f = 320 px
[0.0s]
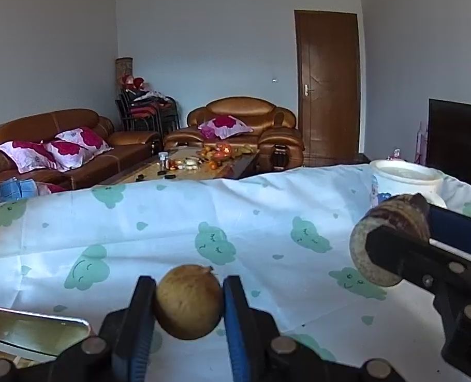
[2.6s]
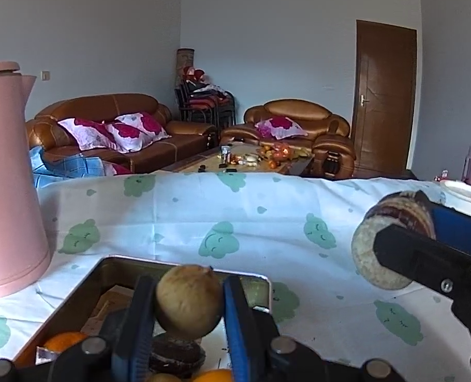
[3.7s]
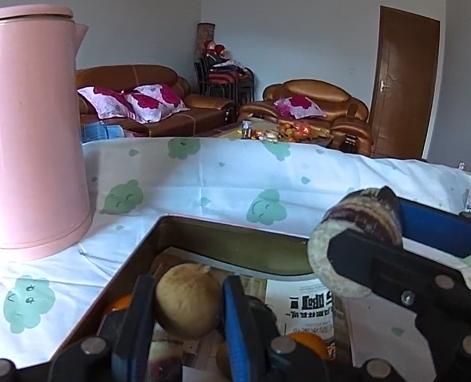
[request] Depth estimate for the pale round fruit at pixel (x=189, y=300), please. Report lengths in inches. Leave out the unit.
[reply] 3.9
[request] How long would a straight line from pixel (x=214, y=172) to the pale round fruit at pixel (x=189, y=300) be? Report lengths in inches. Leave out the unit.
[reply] 12.4
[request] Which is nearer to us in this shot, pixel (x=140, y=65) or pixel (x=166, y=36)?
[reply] pixel (x=140, y=65)
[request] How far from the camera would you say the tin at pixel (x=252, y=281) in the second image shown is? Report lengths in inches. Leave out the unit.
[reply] 10.1
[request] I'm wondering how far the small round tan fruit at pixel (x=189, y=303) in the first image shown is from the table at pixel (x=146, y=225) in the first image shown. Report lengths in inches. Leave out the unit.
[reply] 11.0
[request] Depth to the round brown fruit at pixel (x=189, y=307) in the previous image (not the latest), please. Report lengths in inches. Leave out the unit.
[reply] 3.9
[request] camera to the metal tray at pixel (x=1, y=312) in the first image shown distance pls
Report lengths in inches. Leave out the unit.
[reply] 6.6
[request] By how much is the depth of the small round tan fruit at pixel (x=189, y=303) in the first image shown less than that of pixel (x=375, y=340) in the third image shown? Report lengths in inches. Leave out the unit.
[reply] 4.4
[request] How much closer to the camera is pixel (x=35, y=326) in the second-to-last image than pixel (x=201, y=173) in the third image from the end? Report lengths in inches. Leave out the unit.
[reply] 64.5
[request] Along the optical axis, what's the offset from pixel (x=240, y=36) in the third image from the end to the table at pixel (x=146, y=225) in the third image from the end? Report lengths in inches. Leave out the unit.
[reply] -141.4
